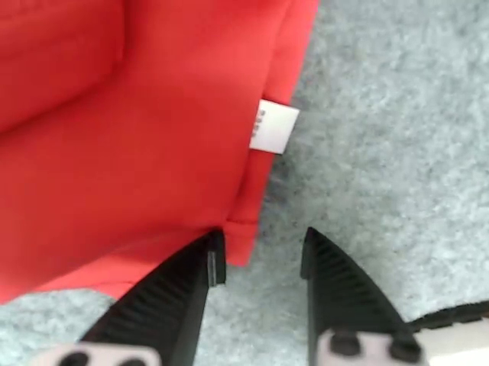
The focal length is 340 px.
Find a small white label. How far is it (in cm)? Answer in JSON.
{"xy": [273, 126], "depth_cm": 10.7}
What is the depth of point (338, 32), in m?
0.096
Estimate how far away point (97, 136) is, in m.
0.100
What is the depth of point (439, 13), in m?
0.096
